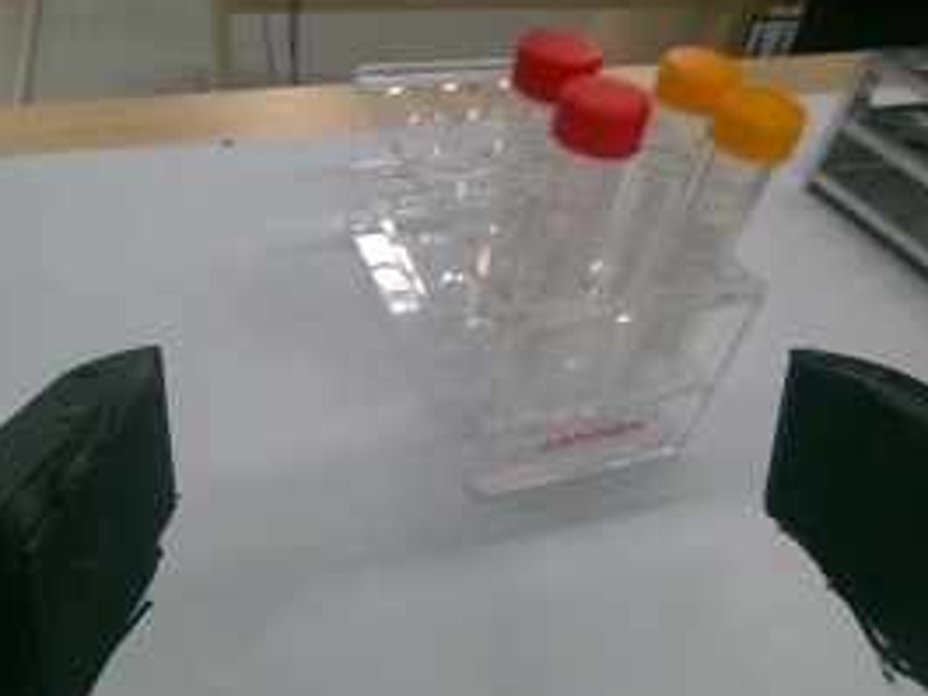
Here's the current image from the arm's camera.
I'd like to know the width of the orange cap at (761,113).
The true width of the orange cap at (761,113) is 1.9 centimeters.
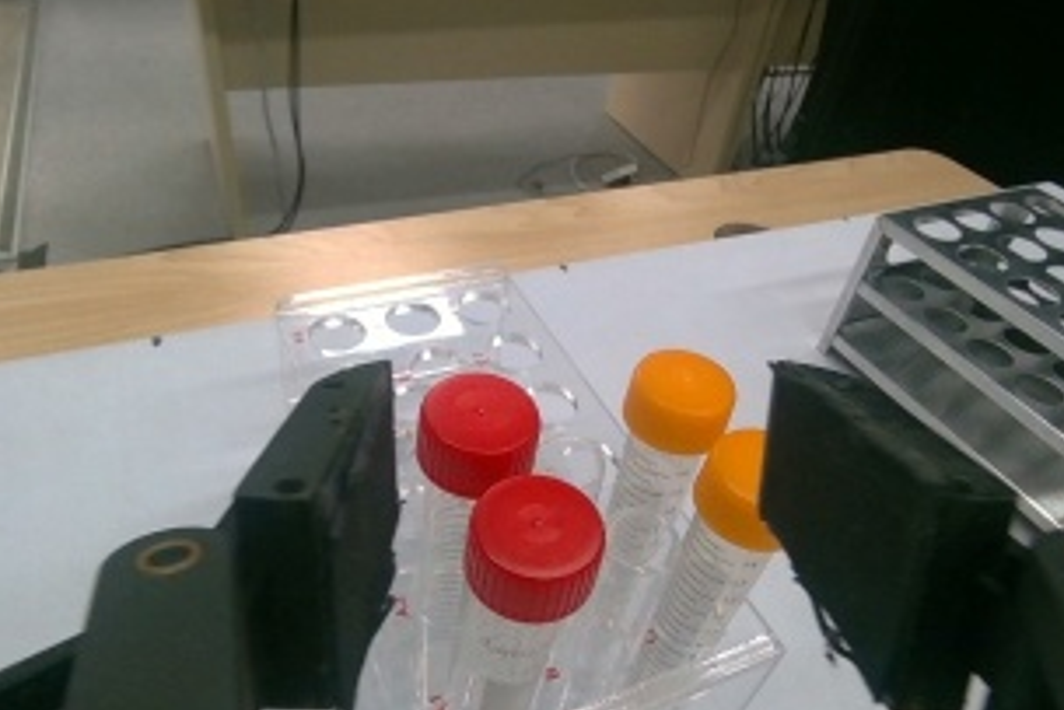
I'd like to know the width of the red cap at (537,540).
The true width of the red cap at (537,540) is 1.9 centimeters.
